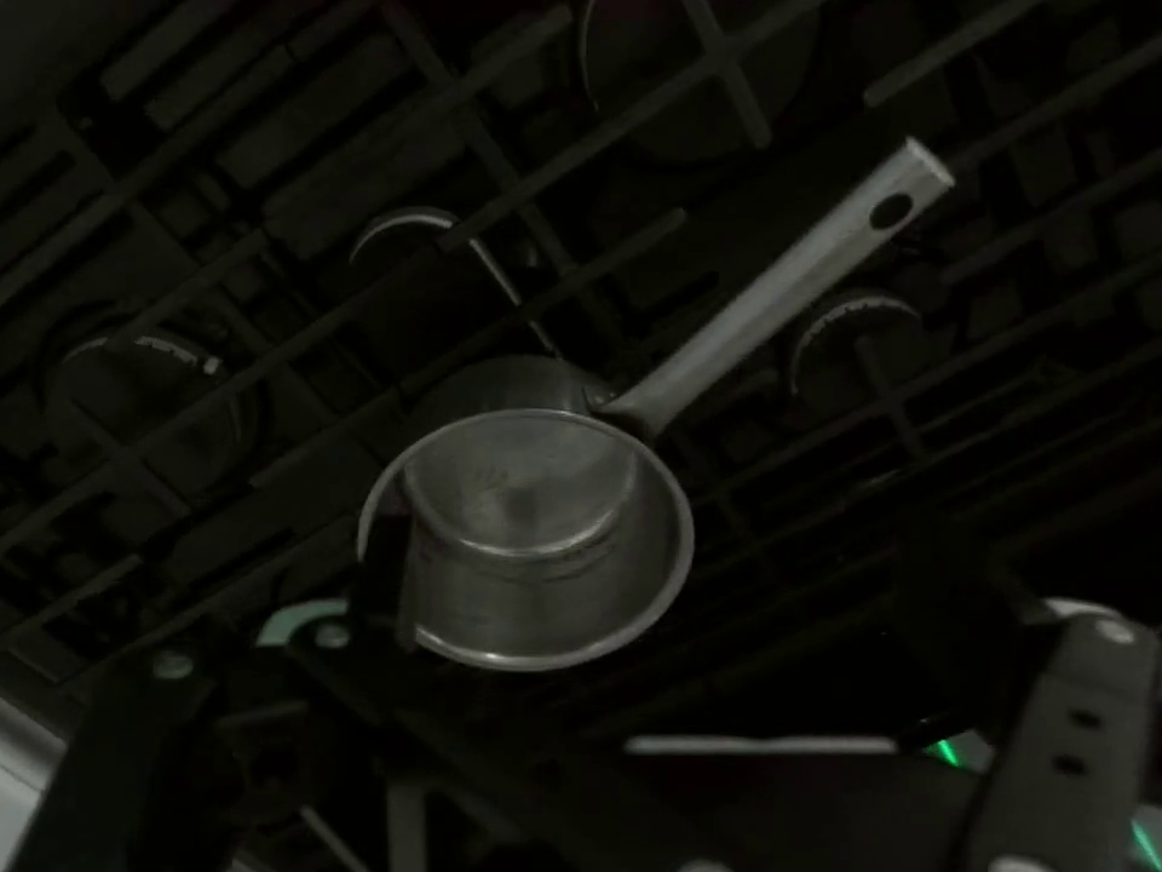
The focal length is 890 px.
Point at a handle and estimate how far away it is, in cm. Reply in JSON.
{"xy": [787, 284], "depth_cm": 31.7}
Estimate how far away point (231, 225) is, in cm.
41.7
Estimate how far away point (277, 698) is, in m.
0.11
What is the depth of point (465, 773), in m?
0.08
